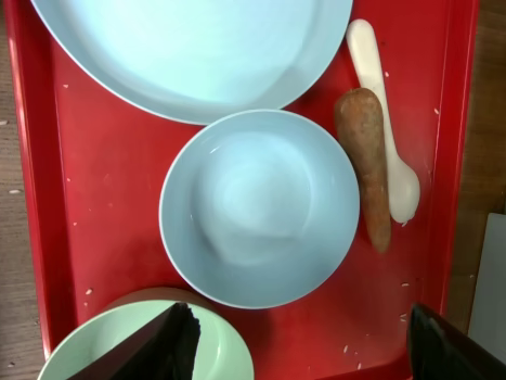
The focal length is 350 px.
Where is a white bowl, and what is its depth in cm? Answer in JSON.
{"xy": [259, 206], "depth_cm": 25.0}
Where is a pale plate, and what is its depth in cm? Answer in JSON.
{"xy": [189, 54], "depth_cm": 21.9}
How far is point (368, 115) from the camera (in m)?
0.232
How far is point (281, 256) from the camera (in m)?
0.253
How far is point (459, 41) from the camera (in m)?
0.273
